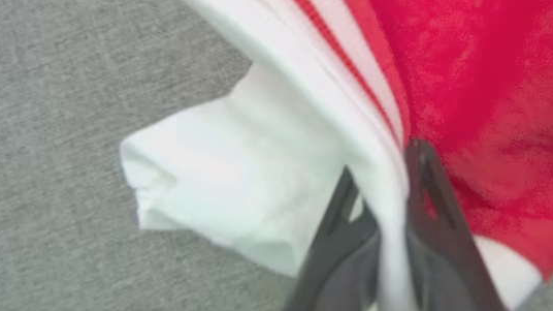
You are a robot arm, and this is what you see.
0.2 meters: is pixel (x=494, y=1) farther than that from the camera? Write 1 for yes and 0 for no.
0
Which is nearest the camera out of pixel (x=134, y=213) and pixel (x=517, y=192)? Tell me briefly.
Pixel (x=517, y=192) is nearer.
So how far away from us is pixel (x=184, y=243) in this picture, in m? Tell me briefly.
0.13 meters, roughly.
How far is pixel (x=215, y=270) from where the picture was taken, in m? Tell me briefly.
Roughly 0.13 meters.
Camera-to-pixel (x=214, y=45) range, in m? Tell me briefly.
Close to 0.13 meters.
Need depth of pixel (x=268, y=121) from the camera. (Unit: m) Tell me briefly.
It's roughly 0.12 meters from the lens.
